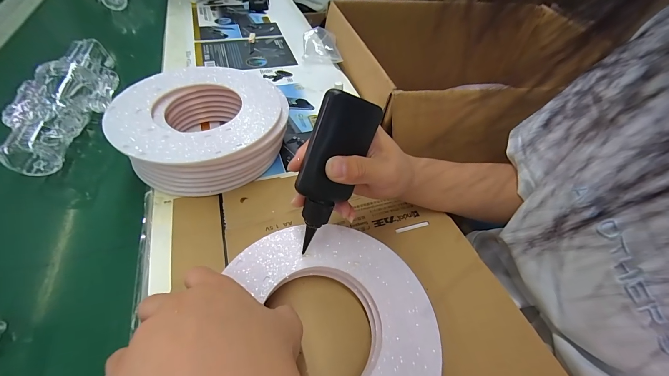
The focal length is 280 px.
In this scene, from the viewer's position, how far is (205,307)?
17.1 centimetres

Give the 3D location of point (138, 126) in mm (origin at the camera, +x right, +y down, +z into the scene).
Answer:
(-213, -67, 309)

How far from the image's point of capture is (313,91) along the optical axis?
20.79 inches

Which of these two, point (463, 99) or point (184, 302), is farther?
point (463, 99)

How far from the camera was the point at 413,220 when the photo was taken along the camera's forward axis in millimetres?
347

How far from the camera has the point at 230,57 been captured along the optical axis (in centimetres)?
59.7

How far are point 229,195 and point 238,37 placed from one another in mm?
482

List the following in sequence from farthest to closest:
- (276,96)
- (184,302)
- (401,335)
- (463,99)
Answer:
1. (463,99)
2. (276,96)
3. (401,335)
4. (184,302)

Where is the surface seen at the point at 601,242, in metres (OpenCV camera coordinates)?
(0.234, 0.048, 0.249)

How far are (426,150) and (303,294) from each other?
13.10 inches

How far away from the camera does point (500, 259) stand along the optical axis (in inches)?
15.65

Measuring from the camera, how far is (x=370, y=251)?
0.28m

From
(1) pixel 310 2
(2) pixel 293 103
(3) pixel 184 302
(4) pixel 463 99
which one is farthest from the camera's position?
(1) pixel 310 2

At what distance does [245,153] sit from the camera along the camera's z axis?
31.3cm

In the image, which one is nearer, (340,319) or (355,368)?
(355,368)

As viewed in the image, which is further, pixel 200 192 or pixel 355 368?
pixel 200 192

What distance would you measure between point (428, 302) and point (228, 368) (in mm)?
181

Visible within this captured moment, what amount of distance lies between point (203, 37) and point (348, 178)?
0.61m

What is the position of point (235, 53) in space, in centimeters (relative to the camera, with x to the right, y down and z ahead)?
(-21.3, -29.0, 61.0)

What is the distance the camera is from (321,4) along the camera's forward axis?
4.093 ft

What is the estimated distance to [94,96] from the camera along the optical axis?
408 mm

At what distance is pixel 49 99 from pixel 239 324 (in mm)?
425

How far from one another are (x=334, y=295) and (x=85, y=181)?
39.3 centimetres
